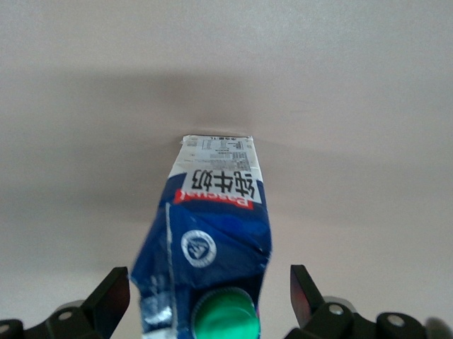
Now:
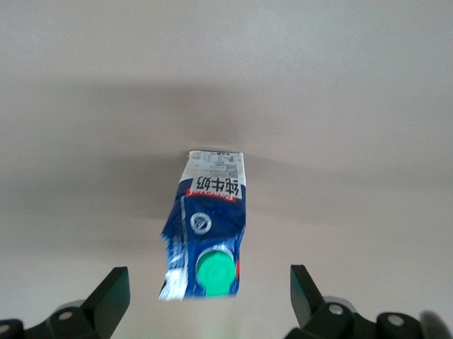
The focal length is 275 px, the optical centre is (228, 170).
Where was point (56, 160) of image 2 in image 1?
[11, 152]
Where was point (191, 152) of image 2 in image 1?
[185, 138]
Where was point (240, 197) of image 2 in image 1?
[258, 200]
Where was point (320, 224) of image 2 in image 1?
[348, 226]
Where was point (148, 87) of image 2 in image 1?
[125, 50]
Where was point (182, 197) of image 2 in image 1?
[168, 204]
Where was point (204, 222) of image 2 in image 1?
[205, 247]
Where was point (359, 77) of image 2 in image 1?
[410, 30]
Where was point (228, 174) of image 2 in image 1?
[237, 165]
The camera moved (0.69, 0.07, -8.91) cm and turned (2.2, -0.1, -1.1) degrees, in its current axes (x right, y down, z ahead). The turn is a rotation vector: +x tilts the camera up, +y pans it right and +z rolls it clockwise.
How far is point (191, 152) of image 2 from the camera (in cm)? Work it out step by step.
Same point in image 1: (185, 138)
Lens distortion: small
With the camera's turn undone = (185, 138) rotated by (-2.2, 0.1, 1.1) degrees = (186, 148)
Disparity in x = 186 - 191 = -5 px, too small to triangulate
Depth by eye ~ 37.9 cm
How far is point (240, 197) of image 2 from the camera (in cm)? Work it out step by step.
Same point in image 1: (258, 200)
Lens distortion: small
With the camera's turn undone = (258, 200) rotated by (-2.2, 0.1, 1.1) degrees = (258, 211)
Disparity in x = 258 - 240 = 18 px
Pixels from centre = 258 - 228 = 30 px
Depth = (focal length * move right - pixels from centre * move ahead) / disparity = (275 * 0.69 - 30 * (-8.91)) / 18 = (189.75 - (-267.3)) / 18 = 457.05 / 18 = 25.4 cm
